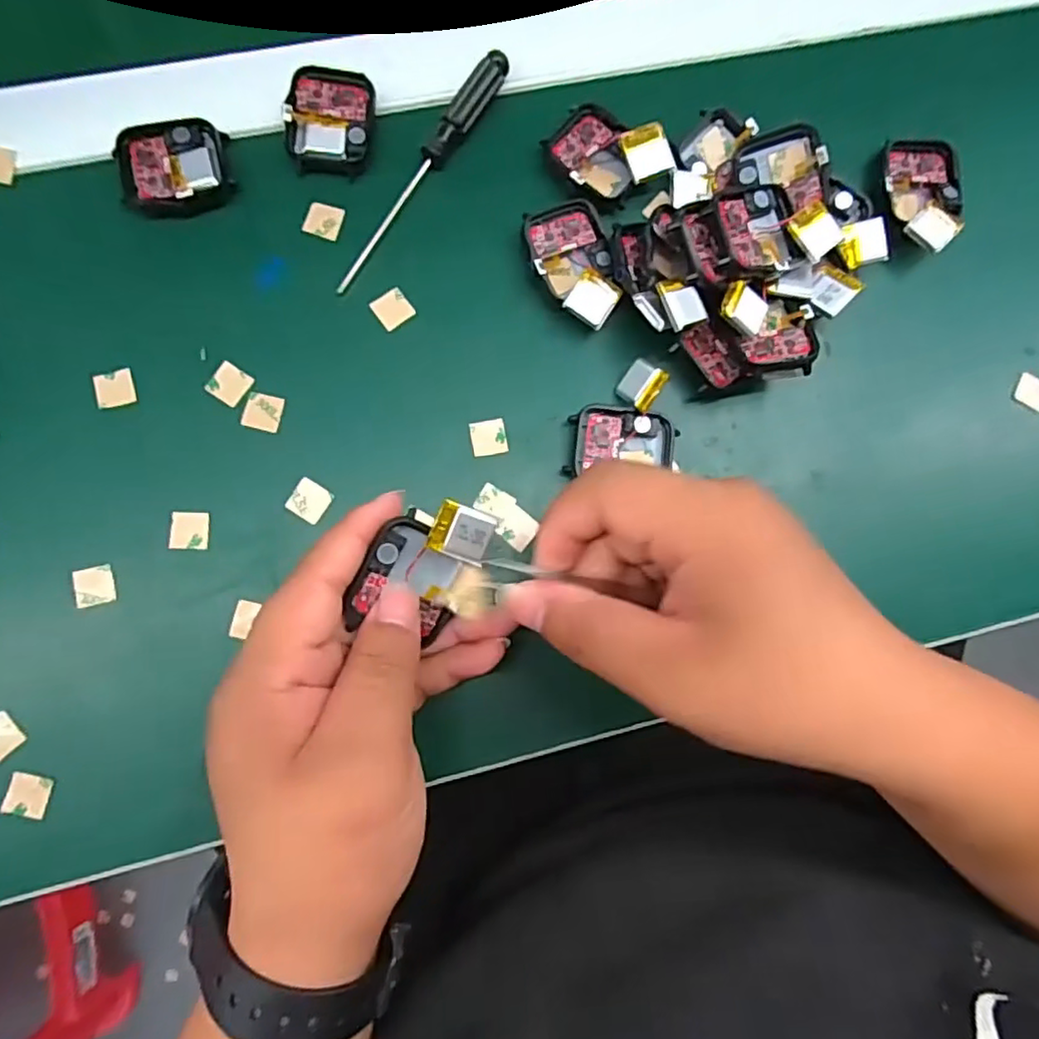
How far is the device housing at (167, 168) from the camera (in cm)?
28.1
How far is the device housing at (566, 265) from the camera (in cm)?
28.7
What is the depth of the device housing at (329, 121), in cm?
29.1
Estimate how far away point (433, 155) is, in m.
0.286
